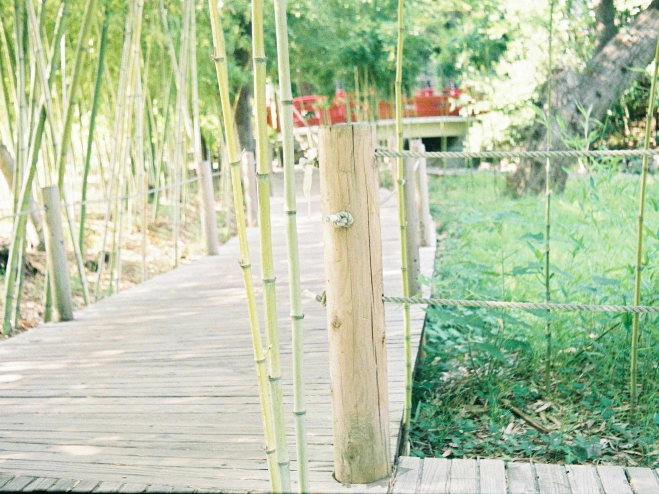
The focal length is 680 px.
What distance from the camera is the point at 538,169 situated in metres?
6.54

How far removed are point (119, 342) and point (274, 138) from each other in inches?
313

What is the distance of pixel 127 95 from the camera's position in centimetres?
383

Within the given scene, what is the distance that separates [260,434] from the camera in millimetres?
1777

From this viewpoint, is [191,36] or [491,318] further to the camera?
[191,36]

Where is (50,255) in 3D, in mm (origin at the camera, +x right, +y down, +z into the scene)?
(-1245, 36, 3044)

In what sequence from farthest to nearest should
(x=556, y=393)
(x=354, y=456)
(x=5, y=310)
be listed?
(x=5, y=310)
(x=556, y=393)
(x=354, y=456)

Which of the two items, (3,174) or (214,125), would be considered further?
(214,125)

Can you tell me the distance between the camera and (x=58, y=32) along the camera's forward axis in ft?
9.21

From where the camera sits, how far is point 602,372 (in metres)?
2.18

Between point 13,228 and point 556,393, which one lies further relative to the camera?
point 13,228

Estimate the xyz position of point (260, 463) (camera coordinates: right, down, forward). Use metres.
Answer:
(-0.16, 0.51, 1.62)

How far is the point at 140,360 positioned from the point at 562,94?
5.03 meters

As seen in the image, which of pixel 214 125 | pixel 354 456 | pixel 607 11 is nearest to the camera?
pixel 354 456

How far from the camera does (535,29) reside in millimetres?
6534

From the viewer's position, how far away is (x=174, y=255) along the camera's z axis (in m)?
5.15

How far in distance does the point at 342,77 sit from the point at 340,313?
7823mm

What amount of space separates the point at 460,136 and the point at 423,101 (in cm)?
89

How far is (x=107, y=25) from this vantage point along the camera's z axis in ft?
11.5

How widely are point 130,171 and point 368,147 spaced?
465 cm

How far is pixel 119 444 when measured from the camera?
1770 millimetres

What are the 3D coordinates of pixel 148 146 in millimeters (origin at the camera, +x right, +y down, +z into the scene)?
(-1643, -914, 6215)

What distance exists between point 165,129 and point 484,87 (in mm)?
3631
